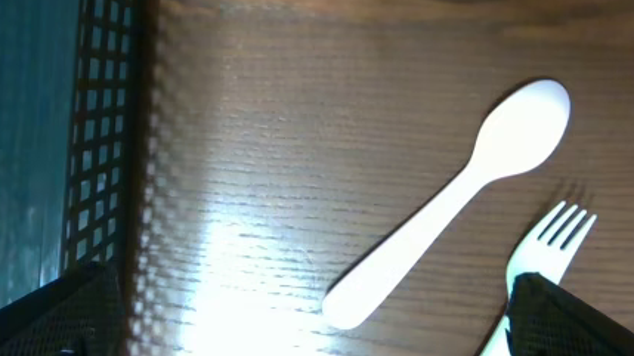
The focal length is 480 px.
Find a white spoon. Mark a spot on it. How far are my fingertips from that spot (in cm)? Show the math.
Where the fingertips would meet: at (309, 305), depth ≈ 9.5 cm
White spoon: at (523, 126), depth ≈ 22.7 cm
Forward = object depth − fingertip depth = 22.7 − 9.5 = 13.2 cm
Right of the fingertips ≈ 10.1 cm
Down from the fingertips ≈ -3.6 cm
Total distance = √(forward² + right² + down²) = √(13.2² + 10.1² + (-3.6)²) = 17.0 cm
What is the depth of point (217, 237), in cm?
24.6
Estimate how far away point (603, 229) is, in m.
0.231
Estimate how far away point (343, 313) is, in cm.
24.4
